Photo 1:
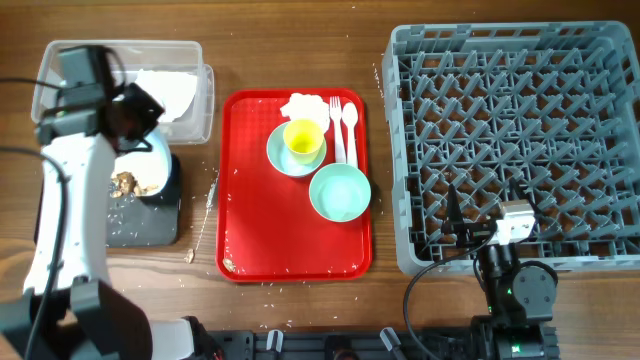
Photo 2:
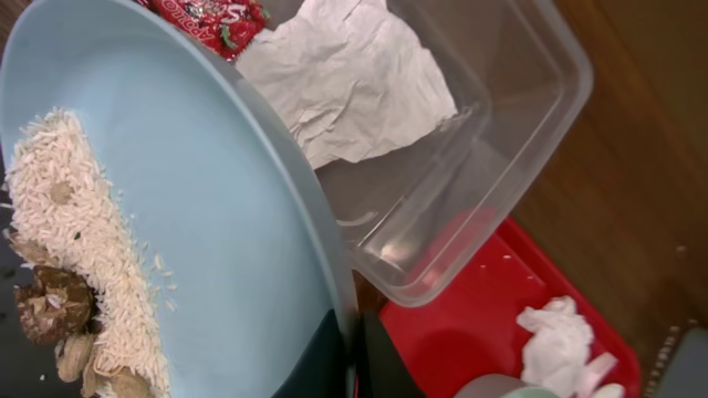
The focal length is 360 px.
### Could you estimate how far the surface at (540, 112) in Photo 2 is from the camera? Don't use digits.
Two hundred twenty millimetres

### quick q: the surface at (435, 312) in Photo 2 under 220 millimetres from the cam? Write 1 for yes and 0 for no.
0

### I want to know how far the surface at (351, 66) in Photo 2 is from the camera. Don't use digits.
Two hundred fifty-five millimetres

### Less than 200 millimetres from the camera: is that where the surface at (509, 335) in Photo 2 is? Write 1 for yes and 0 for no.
0

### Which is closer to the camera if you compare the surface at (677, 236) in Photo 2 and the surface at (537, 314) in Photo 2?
The surface at (537, 314) in Photo 2

